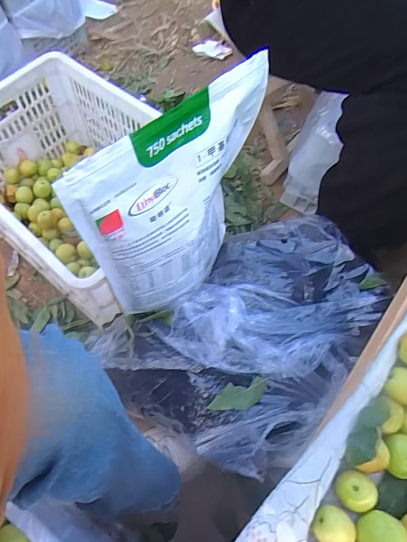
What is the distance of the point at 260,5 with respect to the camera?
675 millimetres

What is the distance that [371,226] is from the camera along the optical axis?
2.323ft

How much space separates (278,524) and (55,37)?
148.4 cm

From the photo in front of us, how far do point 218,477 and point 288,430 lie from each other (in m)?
0.24

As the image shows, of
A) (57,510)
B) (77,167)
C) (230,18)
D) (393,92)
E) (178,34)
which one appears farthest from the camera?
(178,34)

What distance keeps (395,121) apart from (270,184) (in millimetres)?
434

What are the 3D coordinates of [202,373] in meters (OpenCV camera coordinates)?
(-0.003, 0.145, 0.512)

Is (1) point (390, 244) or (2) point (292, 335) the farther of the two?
(1) point (390, 244)

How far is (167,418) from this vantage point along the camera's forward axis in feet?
1.85

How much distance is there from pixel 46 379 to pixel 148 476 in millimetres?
242

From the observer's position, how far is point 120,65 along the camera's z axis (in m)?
1.30

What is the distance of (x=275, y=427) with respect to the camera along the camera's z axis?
0.51 m

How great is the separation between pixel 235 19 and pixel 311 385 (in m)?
0.68

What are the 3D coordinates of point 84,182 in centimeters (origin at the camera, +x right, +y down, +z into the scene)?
(-10.7, -7.8, 31.8)

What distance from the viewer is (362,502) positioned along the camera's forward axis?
343 mm

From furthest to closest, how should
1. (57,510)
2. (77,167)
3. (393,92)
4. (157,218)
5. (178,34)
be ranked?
1. (178,34)
2. (393,92)
3. (57,510)
4. (157,218)
5. (77,167)

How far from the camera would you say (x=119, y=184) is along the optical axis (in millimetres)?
347

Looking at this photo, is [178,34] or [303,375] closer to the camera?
[303,375]

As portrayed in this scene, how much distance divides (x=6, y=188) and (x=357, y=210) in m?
0.73

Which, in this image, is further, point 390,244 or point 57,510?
point 390,244

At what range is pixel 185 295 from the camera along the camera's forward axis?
1.903 ft

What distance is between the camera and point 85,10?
5.192 ft

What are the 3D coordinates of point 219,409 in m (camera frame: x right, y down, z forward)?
(0.021, 0.197, 0.513)
